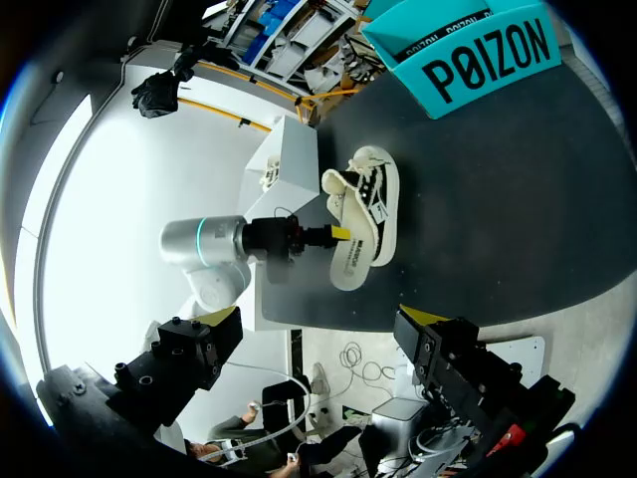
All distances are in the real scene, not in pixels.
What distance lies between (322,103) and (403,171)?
2239 millimetres

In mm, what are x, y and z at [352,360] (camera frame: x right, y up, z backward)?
(230, -878, -1290)

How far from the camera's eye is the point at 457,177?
29.6cm

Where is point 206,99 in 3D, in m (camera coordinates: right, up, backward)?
(-1.161, 1.405, -1.578)

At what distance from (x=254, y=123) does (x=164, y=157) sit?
2.756 feet

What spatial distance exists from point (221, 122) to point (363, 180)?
199.4cm

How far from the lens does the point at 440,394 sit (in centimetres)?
5.4

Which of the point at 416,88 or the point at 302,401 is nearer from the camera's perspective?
the point at 416,88

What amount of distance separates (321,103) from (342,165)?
2.083 meters

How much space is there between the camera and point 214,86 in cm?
153.8

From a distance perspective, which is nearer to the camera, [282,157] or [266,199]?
[282,157]

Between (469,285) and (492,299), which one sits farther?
(469,285)

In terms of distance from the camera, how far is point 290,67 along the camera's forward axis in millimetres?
1708

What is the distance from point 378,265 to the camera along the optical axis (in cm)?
38.4

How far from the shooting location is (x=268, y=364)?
1.580 meters

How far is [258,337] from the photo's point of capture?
1.605 m

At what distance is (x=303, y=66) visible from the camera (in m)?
1.915

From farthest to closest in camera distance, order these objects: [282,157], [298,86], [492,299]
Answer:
[298,86] > [282,157] > [492,299]

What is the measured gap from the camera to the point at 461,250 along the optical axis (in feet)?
0.907

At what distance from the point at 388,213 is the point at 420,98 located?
235 millimetres

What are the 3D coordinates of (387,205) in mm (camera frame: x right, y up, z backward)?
(125, 57, -373)

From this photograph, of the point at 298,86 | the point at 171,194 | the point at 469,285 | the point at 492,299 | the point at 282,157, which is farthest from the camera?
the point at 298,86

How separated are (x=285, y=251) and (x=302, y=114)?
224.0 cm
